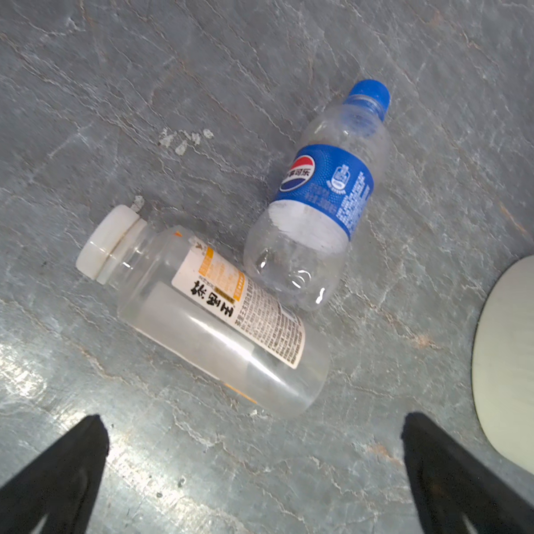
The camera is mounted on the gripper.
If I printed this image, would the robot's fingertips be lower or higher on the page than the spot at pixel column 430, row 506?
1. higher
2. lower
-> 1
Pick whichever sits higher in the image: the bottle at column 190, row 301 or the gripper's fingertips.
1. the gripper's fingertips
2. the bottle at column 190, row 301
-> 2
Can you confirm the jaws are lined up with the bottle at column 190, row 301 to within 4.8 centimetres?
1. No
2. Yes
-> 2
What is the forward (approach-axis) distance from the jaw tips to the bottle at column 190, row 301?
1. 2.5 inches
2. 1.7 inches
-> 1
